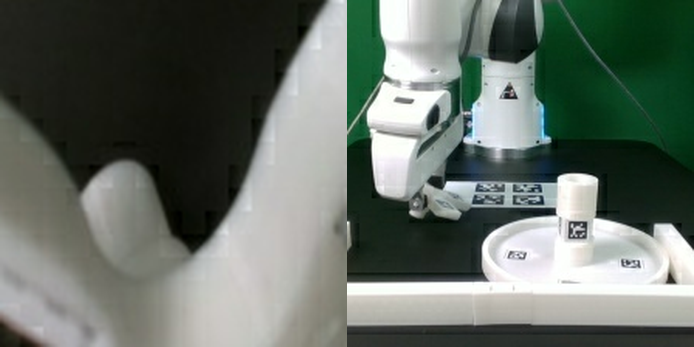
The estimated distance from the surface at 38,70 to the surface at 195,177 is 4 centimeters.
The distance between the lens and the surface at 38,70 is 9 centimeters.
The range from the camera to the surface at 195,177 is 11 centimeters.
The surface at 180,97 has a depth from the camera of 10 centimeters.
Between the surface at 235,128 and the surface at 1,56, the distance is 5 centimeters.
